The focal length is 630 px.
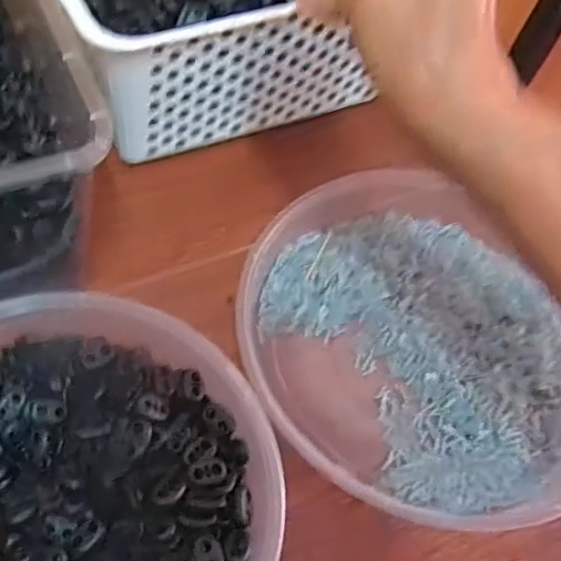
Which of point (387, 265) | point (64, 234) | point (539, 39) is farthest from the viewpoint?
point (539, 39)

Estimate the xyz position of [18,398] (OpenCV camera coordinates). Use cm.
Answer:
(-14.5, 6.5, 32.2)

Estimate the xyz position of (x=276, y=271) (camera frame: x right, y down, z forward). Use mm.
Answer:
(-5, -4, 429)

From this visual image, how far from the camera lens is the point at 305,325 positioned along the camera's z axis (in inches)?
16.30

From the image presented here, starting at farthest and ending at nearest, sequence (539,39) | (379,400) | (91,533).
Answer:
(539,39) > (379,400) > (91,533)

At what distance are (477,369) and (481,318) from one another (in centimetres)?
4.1

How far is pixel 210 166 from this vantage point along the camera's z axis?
495 mm

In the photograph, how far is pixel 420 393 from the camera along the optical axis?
402 millimetres

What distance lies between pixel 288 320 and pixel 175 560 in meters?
0.17

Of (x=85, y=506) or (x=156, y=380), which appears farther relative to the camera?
(x=156, y=380)

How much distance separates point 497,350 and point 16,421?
29.6cm

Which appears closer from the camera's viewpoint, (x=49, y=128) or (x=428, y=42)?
(x=428, y=42)

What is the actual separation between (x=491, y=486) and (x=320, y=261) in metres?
0.17

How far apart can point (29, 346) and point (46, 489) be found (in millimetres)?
93

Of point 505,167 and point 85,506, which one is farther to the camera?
point 85,506

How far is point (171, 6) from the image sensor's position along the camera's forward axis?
0.43 m

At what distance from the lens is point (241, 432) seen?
1.117 ft

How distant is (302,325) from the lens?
1.357 feet

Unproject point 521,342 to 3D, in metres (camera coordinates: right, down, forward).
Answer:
(0.147, 0.042, 0.427)

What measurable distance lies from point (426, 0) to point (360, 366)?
8.38 inches

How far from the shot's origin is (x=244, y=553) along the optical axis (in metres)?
0.31

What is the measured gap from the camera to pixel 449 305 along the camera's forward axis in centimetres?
44.1

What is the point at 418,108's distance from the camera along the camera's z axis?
0.27m
